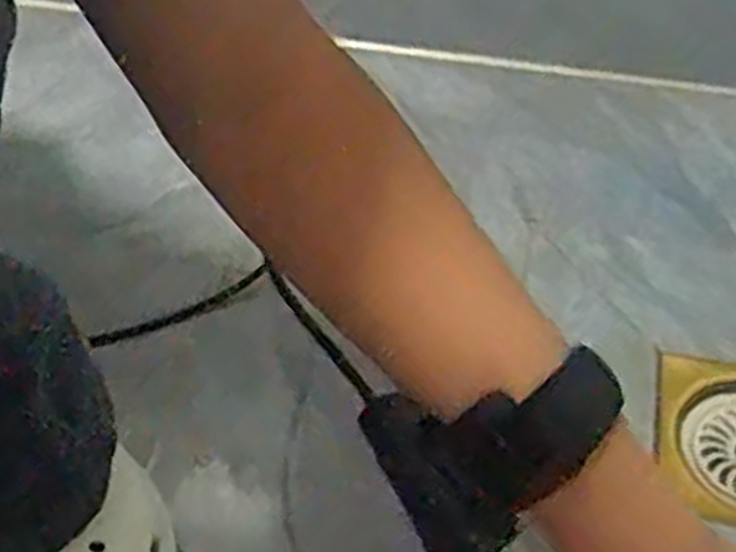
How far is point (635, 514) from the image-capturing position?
0.311m

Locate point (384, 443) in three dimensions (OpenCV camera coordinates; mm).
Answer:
(6, 62, 360)

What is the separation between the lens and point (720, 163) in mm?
653

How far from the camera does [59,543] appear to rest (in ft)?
1.304

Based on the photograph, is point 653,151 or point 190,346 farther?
point 653,151

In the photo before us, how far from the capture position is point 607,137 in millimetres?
662

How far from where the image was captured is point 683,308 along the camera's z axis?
58.9cm

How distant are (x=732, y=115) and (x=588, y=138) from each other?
0.098 metres

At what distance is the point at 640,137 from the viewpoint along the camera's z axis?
0.664 meters

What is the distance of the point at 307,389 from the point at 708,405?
22.1cm

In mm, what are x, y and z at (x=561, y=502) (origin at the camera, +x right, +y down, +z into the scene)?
(62, 74, 322)

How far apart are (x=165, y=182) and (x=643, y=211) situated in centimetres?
30.3

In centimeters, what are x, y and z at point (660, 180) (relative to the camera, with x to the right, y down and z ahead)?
(18.4, -6.0, 64.2)

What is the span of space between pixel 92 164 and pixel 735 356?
16.23 inches

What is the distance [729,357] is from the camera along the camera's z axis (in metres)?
0.574

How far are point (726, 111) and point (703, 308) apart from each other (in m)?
0.163

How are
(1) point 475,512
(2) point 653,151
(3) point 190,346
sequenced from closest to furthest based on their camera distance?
(1) point 475,512
(3) point 190,346
(2) point 653,151

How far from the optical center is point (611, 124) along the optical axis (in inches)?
26.32

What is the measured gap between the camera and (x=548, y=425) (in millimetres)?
307

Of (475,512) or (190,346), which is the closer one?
(475,512)

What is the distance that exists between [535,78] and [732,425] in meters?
0.272

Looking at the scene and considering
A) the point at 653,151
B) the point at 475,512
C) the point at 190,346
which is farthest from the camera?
the point at 653,151
